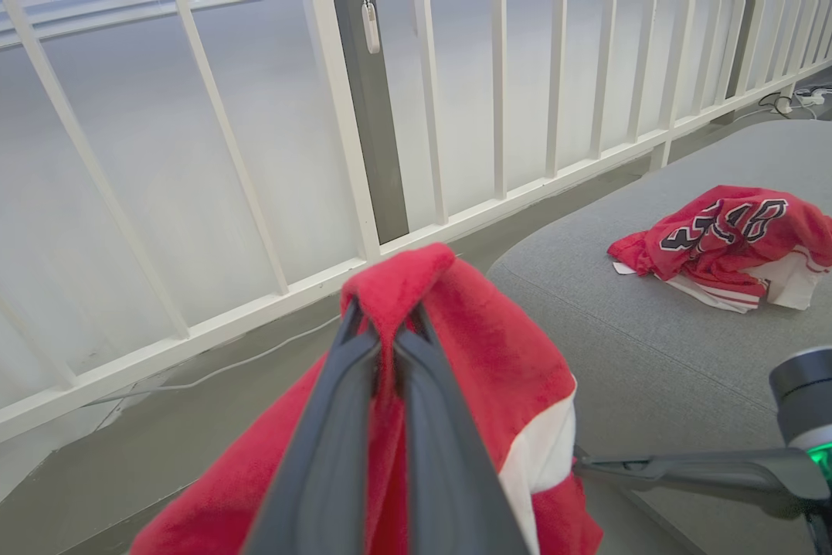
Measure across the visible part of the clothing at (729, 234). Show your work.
True size ≈ 13.7 cm
Edge pixels: (714, 306), (739, 187)
Apparent size = sqrt((739 - 714)^2 + (306 - 187)^2) = 122 px
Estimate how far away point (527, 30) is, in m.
0.921
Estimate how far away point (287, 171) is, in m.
0.927
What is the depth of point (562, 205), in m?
1.277
